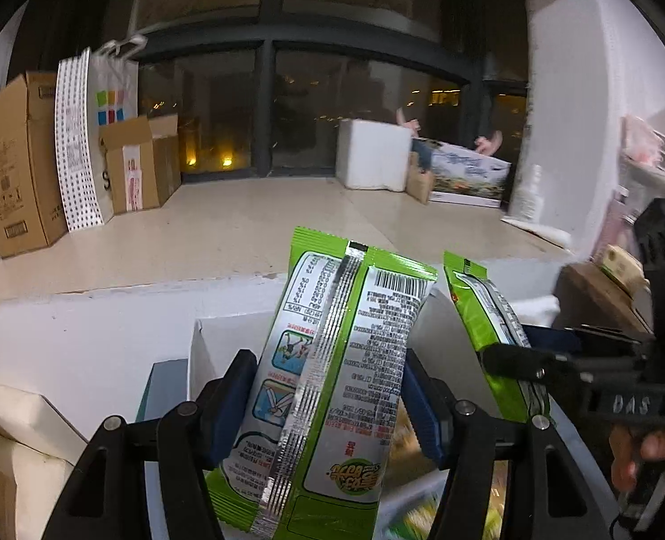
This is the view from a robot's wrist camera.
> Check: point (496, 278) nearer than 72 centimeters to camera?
Yes
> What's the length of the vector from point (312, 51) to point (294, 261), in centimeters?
approx 81 centimeters
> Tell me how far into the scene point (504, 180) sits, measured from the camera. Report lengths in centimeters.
Estimated at 70 centimeters.
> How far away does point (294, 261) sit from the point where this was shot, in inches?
I'd estimate 5 inches.
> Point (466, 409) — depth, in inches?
That's 3 inches.
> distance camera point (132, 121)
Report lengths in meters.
Approximately 0.39 meters.
